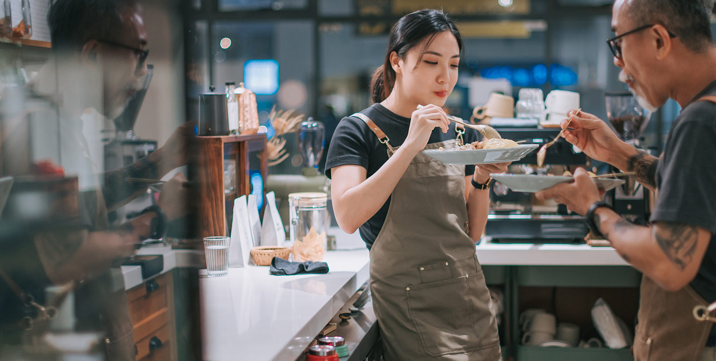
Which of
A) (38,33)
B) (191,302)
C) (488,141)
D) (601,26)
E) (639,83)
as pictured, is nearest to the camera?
(38,33)

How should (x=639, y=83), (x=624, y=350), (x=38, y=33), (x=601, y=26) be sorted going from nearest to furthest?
(x=38, y=33)
(x=639, y=83)
(x=624, y=350)
(x=601, y=26)

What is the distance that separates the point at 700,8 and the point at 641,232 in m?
0.48

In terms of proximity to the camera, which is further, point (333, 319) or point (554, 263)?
point (554, 263)

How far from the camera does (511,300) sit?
300 centimetres

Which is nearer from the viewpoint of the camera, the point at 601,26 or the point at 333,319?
the point at 333,319

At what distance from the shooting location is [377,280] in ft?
6.29

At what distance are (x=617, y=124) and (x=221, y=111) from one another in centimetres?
204

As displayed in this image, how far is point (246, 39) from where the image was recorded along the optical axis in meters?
5.87

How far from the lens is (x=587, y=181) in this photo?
1353 mm

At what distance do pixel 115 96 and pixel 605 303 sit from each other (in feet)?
10.1

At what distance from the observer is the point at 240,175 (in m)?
2.55

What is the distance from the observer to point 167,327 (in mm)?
336

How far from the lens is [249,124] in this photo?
2570 mm

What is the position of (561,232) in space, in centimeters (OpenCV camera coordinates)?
(99, 25, 291)

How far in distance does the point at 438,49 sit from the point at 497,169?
1.36 feet

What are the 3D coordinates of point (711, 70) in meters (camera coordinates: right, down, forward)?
(0.73, -0.23, 1.22)

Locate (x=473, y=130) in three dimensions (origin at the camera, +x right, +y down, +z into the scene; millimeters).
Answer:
(404, -173, 2095)

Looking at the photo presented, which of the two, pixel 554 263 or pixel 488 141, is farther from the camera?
pixel 554 263

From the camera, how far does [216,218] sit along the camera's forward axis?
2211 millimetres

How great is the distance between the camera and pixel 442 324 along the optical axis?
1853 mm

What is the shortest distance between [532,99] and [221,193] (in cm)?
189

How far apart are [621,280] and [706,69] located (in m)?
1.84
